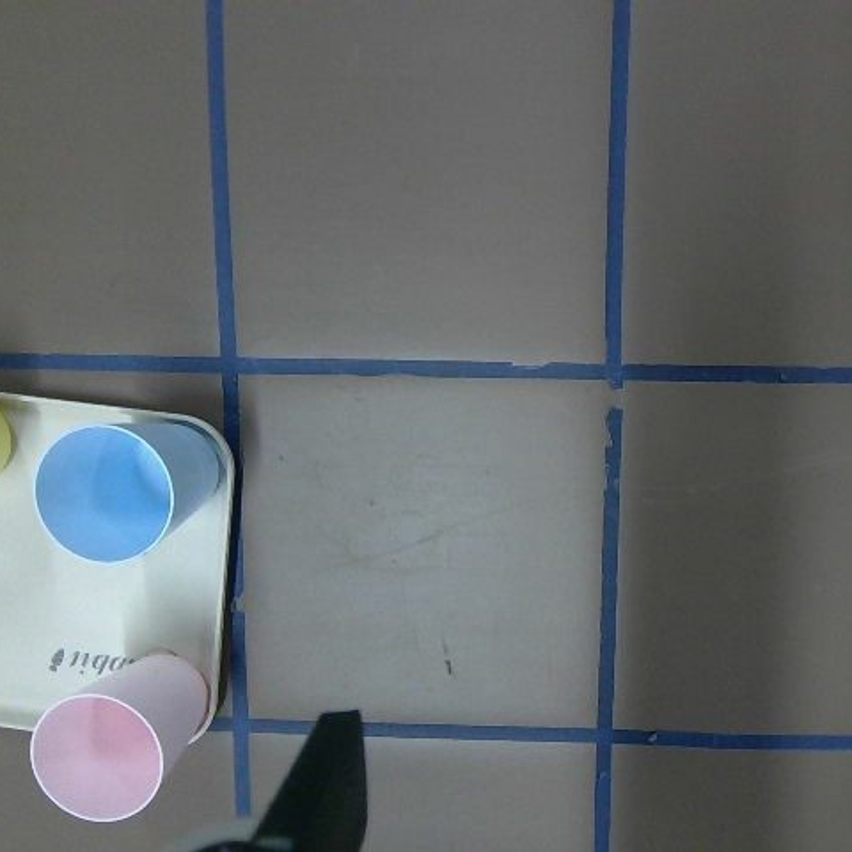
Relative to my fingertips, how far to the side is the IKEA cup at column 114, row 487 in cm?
left: 27.6 centimeters
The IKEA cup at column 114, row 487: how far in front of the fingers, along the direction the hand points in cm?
33.4 centimeters
